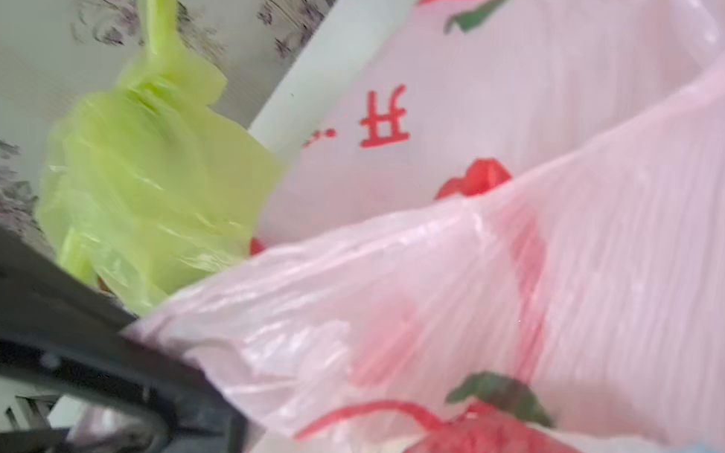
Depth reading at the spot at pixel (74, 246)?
38.3 cm
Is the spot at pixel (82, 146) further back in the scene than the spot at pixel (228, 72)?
no
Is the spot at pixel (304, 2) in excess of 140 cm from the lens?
no
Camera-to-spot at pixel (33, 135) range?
58.4 cm
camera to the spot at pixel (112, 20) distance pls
58.3 cm
